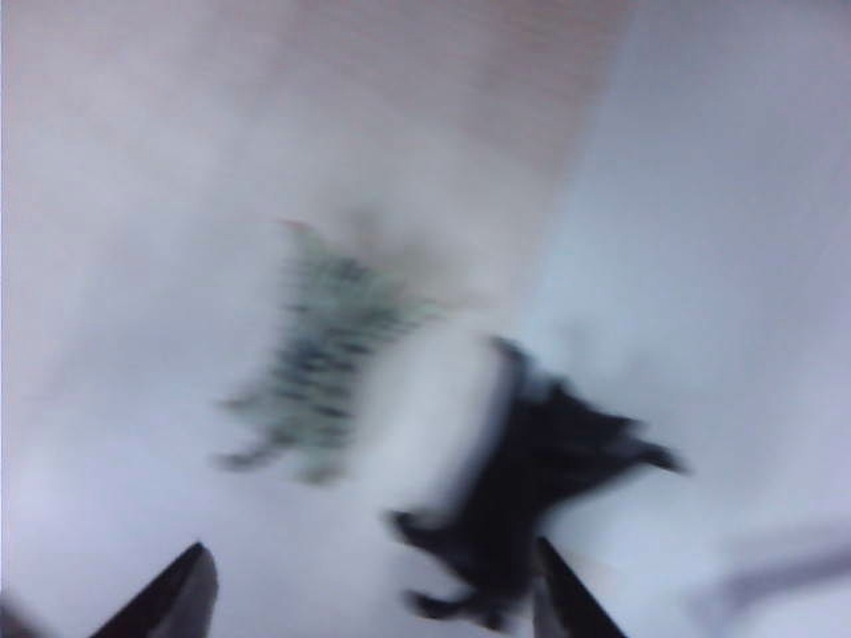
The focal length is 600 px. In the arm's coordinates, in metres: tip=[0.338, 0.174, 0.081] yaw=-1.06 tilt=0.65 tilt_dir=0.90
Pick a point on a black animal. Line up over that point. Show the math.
Black animal: at (532, 485)
Going straight down, the gripper lands at: (451, 486)
Gap right in the image ≈ 0.018 m
Gap up in the image ≈ 0.002 m
Image right, in the arm's axes = (cos(yaw), sin(yaw)) = (cos(-1.06), sin(-1.06)) = (0.489, -0.872)
Image up, in the arm's axes = (-sin(yaw), cos(yaw)) = (0.872, 0.489)
Move = gap right × image right + gap up × image up = 0.018 × (0.489, -0.872) + 0.002 × (0.872, 0.489) = (0.011, -0.015) m
New position = tip + move = (0.338, 0.174) + (0.011, -0.015) = (0.349, 0.159) m
Length of the move = √(0.011² + (-0.015)²) = 0.019 m
Lined up to begin with (within 0.02 m)? 0.019 < 0.02, so yes
